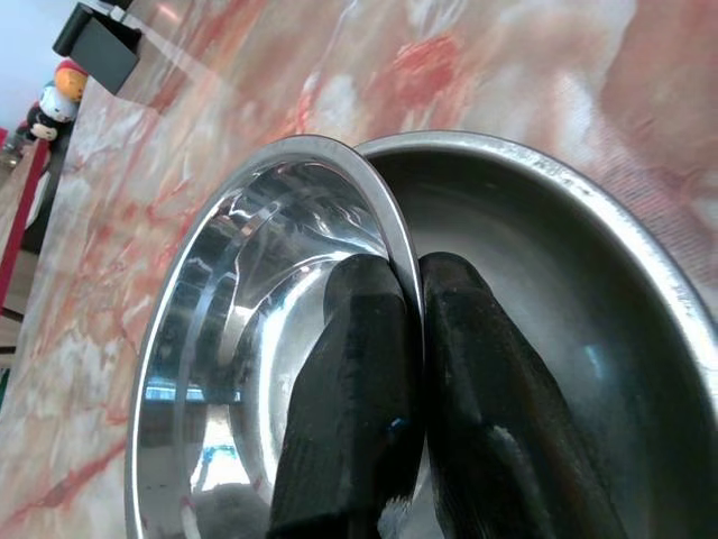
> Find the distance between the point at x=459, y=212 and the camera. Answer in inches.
Roughly 5.8 in.
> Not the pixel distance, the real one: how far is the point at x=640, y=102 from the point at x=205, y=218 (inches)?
About 5.8 in, straight-line.
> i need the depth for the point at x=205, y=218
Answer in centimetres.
The point at x=205, y=218 sits about 16.8 cm away.
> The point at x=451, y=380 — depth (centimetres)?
I'd estimate 6.1 cm.
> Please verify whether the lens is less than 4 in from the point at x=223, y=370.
No.
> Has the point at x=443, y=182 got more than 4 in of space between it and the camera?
Yes.
